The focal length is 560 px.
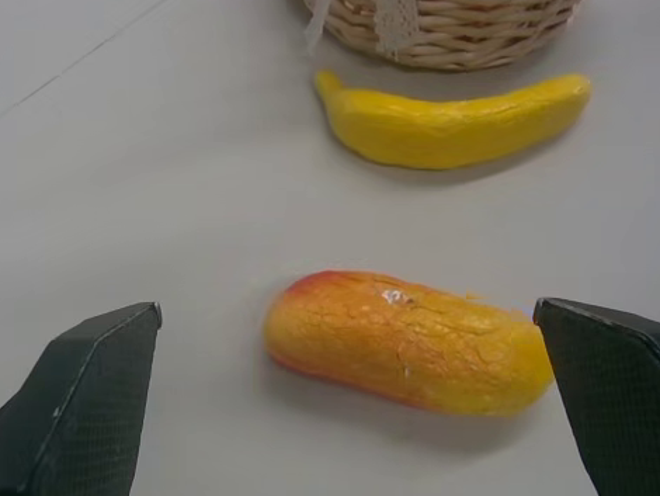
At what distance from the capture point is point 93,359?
68 mm

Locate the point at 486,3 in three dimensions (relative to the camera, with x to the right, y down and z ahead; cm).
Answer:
(7.6, -12.0, 28.5)

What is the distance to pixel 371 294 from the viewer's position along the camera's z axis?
0.203 m

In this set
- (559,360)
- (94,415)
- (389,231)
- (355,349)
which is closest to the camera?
(94,415)

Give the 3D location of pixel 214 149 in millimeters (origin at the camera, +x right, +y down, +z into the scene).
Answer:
(-61, -51, 290)

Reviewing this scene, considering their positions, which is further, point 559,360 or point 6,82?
point 6,82

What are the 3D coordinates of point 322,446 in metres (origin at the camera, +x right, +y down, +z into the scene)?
(-0.003, 0.073, 0.200)

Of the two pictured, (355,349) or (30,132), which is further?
(30,132)

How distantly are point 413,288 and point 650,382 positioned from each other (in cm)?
13.6

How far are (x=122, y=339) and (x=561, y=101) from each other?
25.8 centimetres

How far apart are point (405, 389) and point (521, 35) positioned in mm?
205

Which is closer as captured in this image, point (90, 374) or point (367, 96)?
point (90, 374)

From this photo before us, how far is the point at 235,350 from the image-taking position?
0.719 ft

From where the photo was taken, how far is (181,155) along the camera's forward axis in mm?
289

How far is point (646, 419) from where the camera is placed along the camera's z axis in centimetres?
7.3

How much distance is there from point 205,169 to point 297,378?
12.5cm

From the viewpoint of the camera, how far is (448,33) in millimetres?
301

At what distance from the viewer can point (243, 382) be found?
21.2 cm

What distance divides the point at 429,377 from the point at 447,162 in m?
0.123

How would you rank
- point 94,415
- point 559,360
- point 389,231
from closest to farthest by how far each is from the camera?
point 94,415 < point 559,360 < point 389,231

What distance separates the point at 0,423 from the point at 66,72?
32.6 centimetres

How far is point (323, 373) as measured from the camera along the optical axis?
0.204 m

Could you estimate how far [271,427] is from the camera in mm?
202
